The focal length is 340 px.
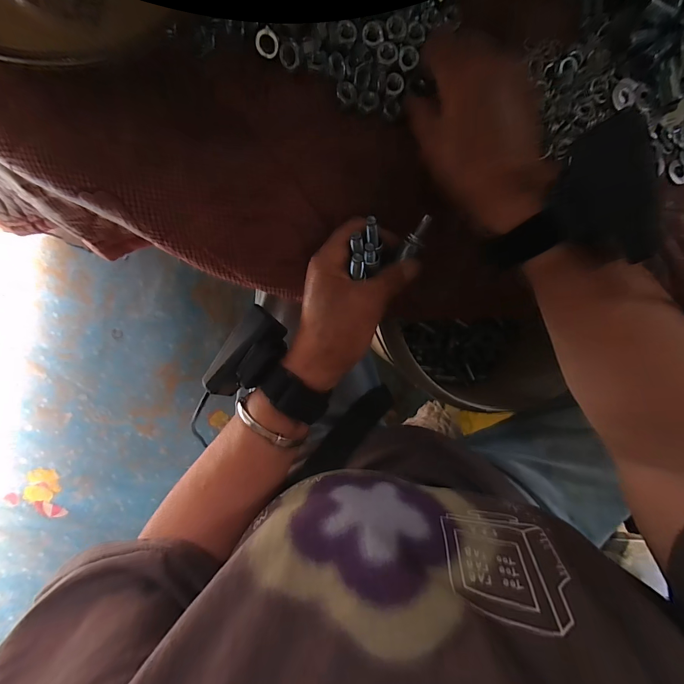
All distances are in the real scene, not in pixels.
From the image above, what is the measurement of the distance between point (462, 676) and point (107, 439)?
0.776 metres

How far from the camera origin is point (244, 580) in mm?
170

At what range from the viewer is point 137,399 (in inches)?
28.31

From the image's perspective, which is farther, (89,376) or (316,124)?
(89,376)

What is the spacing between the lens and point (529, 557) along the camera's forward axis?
19.4cm

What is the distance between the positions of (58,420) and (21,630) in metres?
0.674

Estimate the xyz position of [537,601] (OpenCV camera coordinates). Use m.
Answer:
(0.100, 0.132, 0.174)

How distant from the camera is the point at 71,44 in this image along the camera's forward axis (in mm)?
205

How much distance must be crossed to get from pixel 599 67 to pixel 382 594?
403 mm

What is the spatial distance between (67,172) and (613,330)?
1.161 feet

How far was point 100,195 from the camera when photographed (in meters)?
0.227

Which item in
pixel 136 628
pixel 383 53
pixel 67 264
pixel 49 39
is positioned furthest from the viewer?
pixel 67 264

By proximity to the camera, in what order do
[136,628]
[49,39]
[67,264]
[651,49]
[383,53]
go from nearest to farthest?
[136,628], [49,39], [383,53], [651,49], [67,264]

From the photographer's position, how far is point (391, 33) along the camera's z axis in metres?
0.248

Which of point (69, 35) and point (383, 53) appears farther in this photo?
point (383, 53)

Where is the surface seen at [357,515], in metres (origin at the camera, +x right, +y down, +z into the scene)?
(0.009, 0.101, 0.199)

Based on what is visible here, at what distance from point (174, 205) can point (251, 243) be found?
0.056m

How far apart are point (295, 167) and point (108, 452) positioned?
28.96 inches

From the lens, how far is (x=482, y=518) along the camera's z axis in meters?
0.218

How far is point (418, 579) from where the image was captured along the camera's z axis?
0.175 metres

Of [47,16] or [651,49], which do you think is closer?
[47,16]

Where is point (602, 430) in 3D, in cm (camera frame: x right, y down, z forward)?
(17.7, 6.1, 23.3)

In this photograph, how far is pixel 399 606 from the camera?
0.166 m
